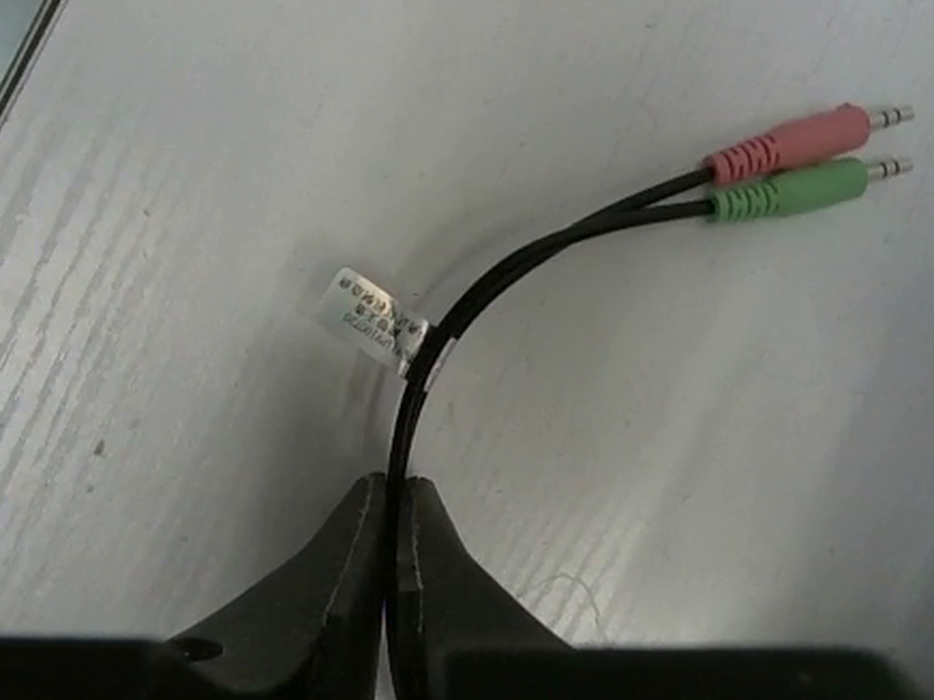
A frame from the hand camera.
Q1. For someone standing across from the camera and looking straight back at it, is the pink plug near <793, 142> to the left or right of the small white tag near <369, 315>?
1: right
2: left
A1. 2: left

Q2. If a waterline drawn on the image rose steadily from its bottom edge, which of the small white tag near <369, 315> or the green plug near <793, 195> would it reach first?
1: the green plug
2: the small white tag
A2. 2: the small white tag

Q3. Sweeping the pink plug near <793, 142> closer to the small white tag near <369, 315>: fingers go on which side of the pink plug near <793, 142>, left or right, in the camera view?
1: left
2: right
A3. 2: right

